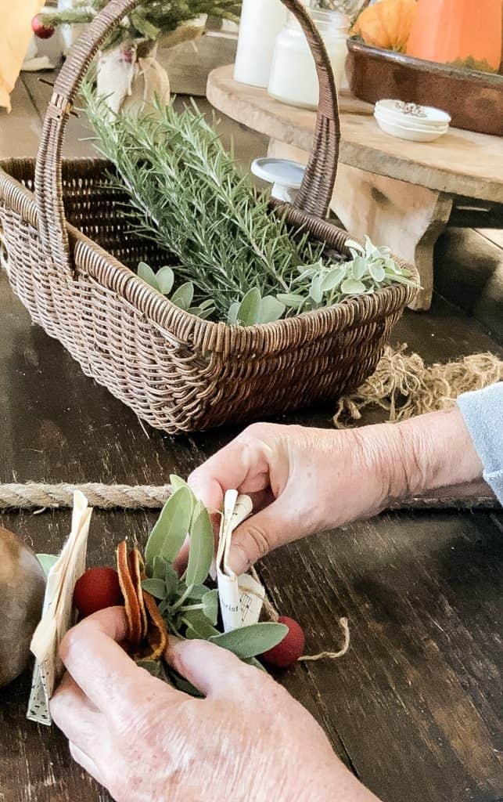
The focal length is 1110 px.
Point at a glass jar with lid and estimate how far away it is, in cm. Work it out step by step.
Position in the image: (301, 59)
Opposite edges: (280, 99), (336, 11)
Apparent size = sqrt((336 - 280)^2 + (99 - 11)^2) = 104 px
True size ≈ 12.7 cm
Depth = focal length * true size / apparent size = 1110 * 12.7 / 104 = 135.5 cm
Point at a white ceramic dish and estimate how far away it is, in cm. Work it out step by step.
Position in the image: (409, 113)
Opposite edges: (375, 105), (450, 121)
Apparent size = sqrt((450 - 375)^2 + (121 - 105)^2) = 77 px
True size ≈ 9.2 cm
Depth = focal length * true size / apparent size = 1110 * 9.2 / 77 = 132.6 cm
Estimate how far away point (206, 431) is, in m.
1.032
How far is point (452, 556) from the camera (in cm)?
93.7
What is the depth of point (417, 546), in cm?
94.0
